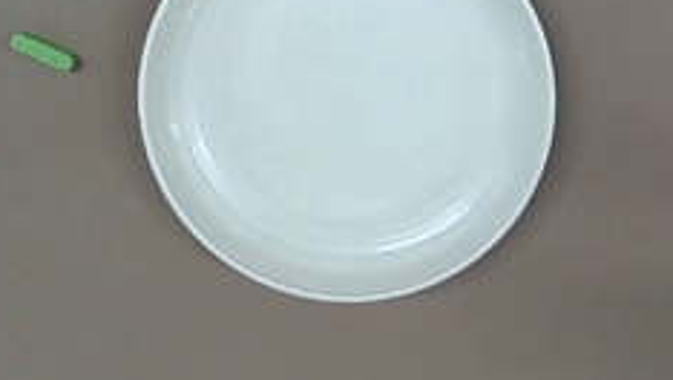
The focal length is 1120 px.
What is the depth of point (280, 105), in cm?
55.3
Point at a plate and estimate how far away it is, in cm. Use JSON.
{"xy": [349, 84], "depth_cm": 55.0}
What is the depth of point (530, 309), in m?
0.570
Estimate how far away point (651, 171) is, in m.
0.557
